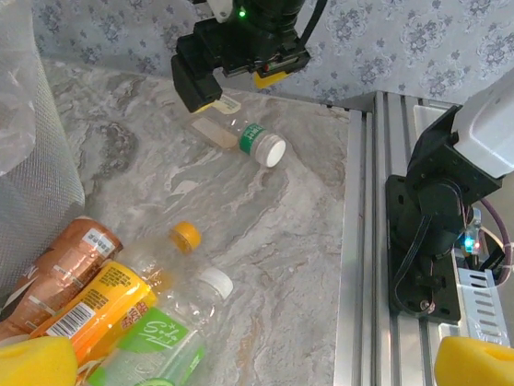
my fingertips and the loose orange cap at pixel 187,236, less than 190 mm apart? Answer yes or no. No.
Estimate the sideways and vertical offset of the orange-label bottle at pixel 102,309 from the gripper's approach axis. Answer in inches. left 4.8, down 4.6
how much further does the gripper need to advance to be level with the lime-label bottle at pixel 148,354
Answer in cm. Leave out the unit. 13.2
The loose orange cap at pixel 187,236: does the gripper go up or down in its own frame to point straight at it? down
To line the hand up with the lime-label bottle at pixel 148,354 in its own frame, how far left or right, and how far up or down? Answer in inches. left 3.1, down 5.3
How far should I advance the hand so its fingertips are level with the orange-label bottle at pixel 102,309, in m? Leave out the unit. 0.161
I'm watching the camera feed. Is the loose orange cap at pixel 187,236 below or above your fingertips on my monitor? Above.
